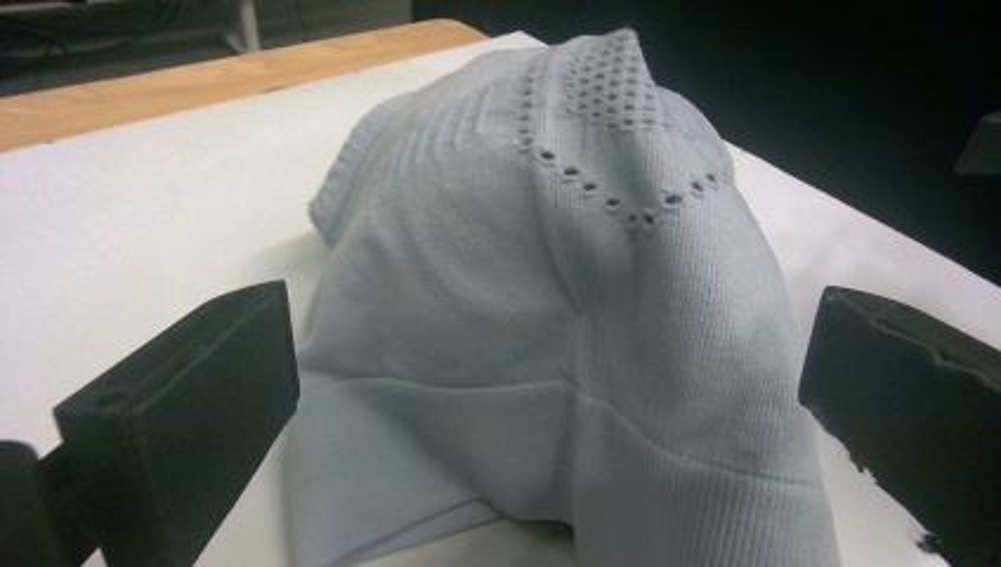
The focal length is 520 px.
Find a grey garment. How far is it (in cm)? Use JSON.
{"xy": [546, 355], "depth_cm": 14.1}
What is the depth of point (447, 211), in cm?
13.3
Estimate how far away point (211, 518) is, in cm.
6.6
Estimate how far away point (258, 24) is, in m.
1.80
